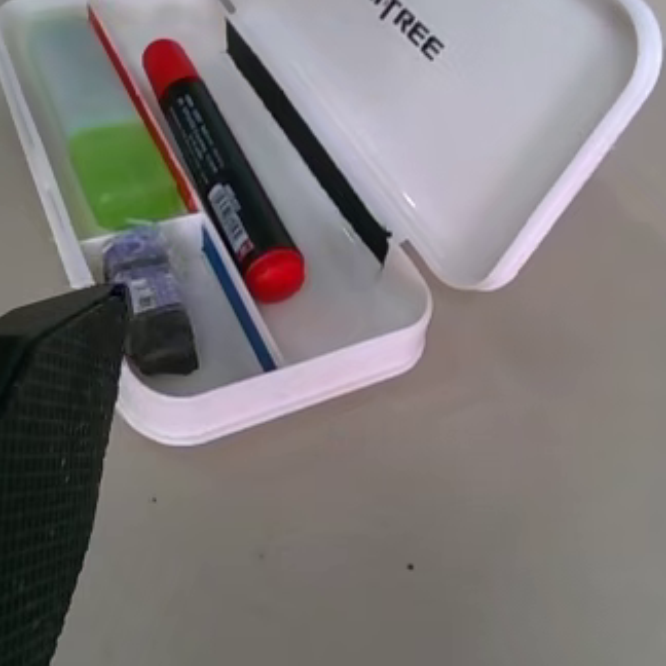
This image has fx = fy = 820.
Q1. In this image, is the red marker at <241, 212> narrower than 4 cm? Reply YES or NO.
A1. YES

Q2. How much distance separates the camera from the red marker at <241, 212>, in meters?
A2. 0.227 m or so.

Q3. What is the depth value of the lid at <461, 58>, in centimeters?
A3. Maybe 21.8 cm.

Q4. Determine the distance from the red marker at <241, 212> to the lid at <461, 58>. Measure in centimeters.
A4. Straight line: 7.3 cm.

